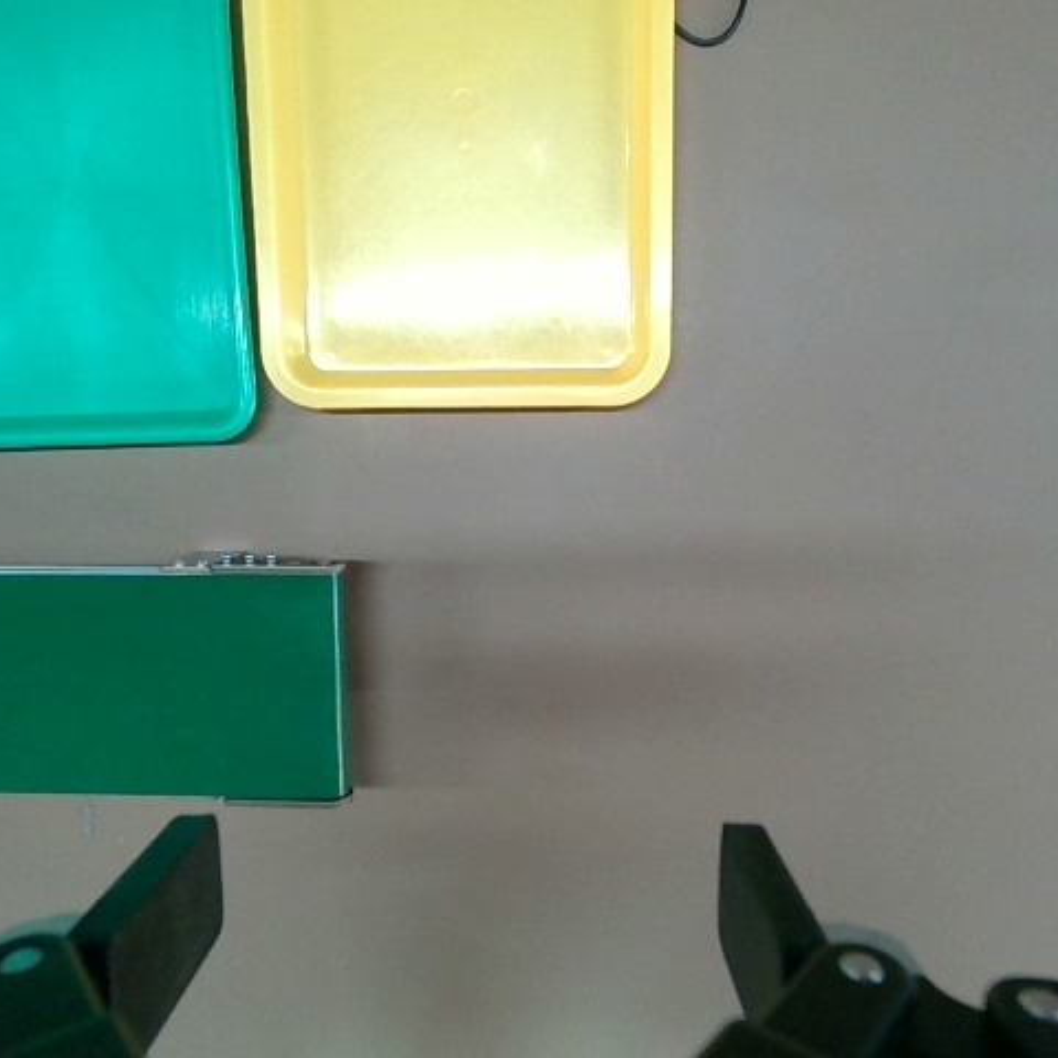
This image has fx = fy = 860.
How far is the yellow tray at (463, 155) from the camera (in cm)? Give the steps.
Real size ≈ 26.3 cm
Edges: (254, 204), (671, 204)
Size in pixels = 671 − 254 = 417 px
Depth = focal length × real size ÷ size in pixels = 860 × 26.3 ÷ 417 = 54.2 cm
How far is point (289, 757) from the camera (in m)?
0.55
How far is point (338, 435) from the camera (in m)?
0.59
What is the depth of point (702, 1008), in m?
0.64
